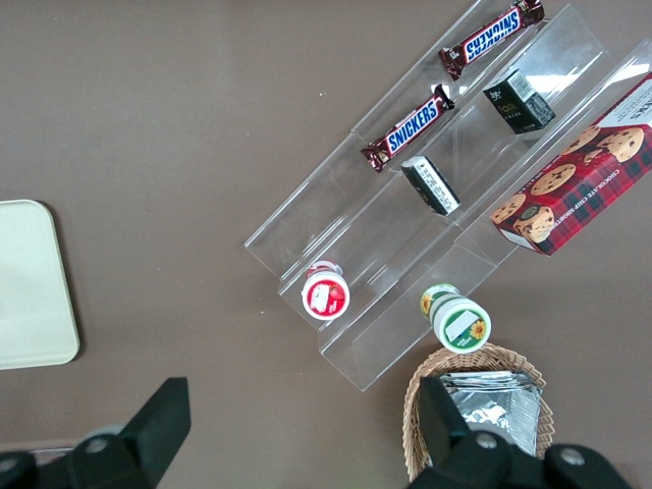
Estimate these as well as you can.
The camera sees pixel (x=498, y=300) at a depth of 62.8 cm.
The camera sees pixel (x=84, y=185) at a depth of 58.5 cm.
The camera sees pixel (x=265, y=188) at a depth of 59.5 cm.
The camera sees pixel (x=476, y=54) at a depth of 51.0 cm.
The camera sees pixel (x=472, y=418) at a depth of 57.3 cm.
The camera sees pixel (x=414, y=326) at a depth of 54.9 cm.
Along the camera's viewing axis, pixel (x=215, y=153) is 58.3 cm out.
